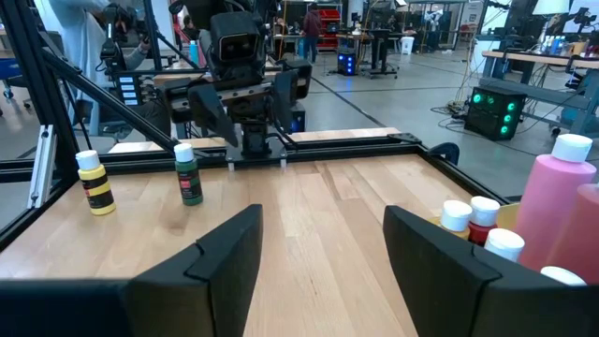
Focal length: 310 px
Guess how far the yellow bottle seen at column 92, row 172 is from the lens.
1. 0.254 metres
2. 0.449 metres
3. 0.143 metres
2

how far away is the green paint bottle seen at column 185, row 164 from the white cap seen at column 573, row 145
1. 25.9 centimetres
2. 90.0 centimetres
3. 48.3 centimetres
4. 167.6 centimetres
3

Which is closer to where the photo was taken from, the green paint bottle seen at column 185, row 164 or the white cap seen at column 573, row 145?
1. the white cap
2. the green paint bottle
1

